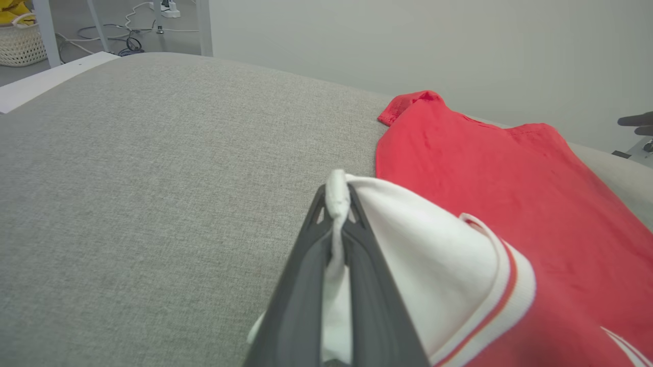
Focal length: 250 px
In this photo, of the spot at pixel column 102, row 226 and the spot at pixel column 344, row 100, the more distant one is the spot at pixel column 344, row 100.
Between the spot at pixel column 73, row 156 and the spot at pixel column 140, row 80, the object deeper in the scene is the spot at pixel column 140, row 80.
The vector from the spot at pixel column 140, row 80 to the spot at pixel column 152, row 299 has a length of 26 cm.
